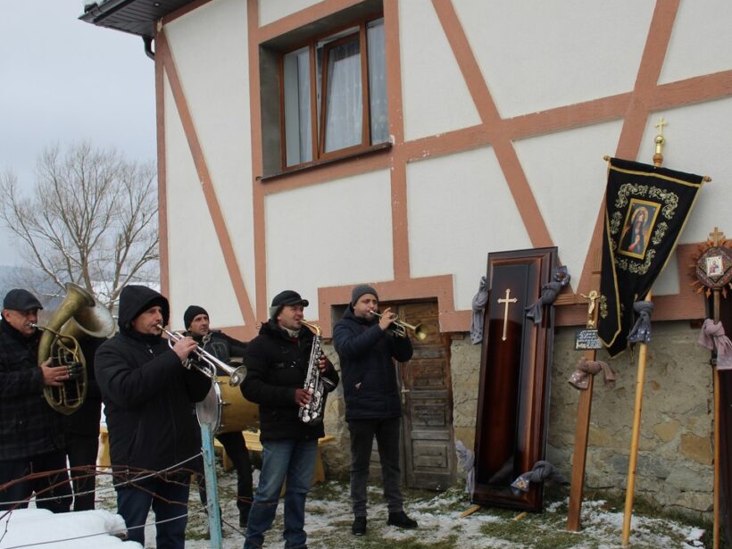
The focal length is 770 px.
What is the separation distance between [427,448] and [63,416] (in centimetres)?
287

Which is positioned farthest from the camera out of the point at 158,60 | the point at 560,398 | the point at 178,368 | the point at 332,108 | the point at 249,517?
the point at 158,60

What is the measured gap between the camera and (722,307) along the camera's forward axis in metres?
4.69

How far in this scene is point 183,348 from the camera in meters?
3.48

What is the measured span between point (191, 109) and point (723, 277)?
575 centimetres

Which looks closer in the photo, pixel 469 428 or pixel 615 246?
pixel 615 246

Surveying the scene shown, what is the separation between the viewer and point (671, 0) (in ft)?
16.2

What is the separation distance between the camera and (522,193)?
18.5 feet

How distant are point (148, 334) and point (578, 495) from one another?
2877 mm

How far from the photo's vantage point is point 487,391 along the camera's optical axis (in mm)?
5588

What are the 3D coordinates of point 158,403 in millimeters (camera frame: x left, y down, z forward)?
(983, 610, 3685)

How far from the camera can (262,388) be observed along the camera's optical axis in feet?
15.0

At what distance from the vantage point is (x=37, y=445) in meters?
4.85

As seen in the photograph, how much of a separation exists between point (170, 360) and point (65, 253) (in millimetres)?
26603

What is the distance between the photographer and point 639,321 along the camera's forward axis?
476cm

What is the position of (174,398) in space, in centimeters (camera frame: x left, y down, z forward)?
(92, 60, 375)

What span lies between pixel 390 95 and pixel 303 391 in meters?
2.97

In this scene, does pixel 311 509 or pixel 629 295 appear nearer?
pixel 629 295

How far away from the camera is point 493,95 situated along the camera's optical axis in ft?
19.2

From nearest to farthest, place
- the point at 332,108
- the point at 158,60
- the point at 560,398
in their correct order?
the point at 560,398 → the point at 332,108 → the point at 158,60

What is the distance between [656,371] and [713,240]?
923 millimetres

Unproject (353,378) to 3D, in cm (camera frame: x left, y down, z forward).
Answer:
(9, 70, 524)

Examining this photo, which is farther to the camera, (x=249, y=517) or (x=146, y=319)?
(x=249, y=517)
